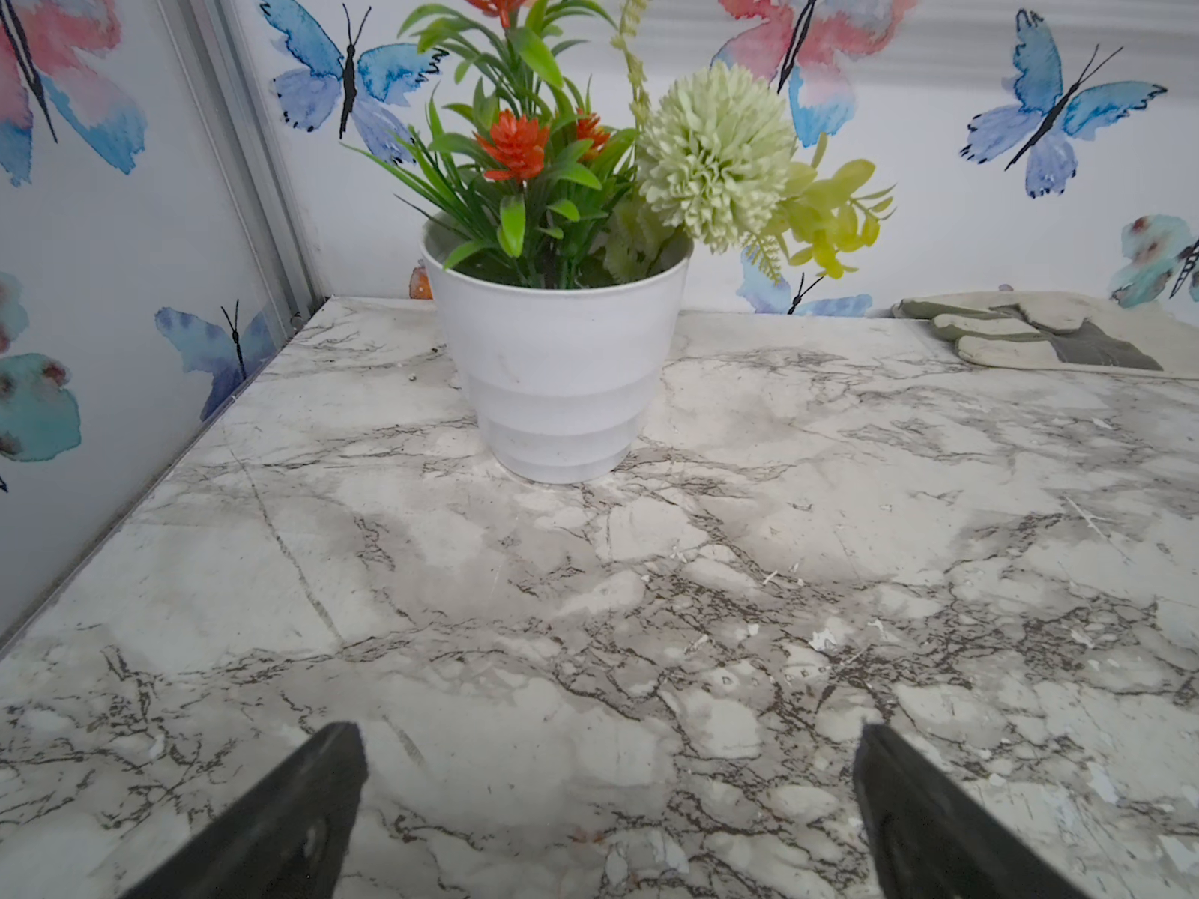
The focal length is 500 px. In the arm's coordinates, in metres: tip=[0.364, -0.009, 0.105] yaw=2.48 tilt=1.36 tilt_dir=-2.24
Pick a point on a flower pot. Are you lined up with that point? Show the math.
Flower pot: at (560, 357)
Where the gripper would land, going straight down: (589, 896)
Offset right in the picture ≈ -0.016 m
Offset up in the picture ≈ 0.150 m
Picture right, in the arm's axes = (cos(yaw), sin(yaw)) = (cos(2.48), sin(2.48)) = (-0.789, 0.614)
Picture up, in the arm's axes = (-sin(yaw), cos(yaw)) = (-0.614, -0.789)
Move = offset right × picture right + offset up × picture up = -0.016 × (-0.789, 0.614) + 0.150 × (-0.614, -0.789) = (-0.079, -0.128) m
Goal = tip + move = (0.364, -0.009) + (-0.079, -0.128) = (0.285, -0.137) m
Distance to move = √((-0.079)² + (-0.128)²) = 0.150 m
Lined up (within 0.02 m)? 0.150 ≥ 0.02, so no
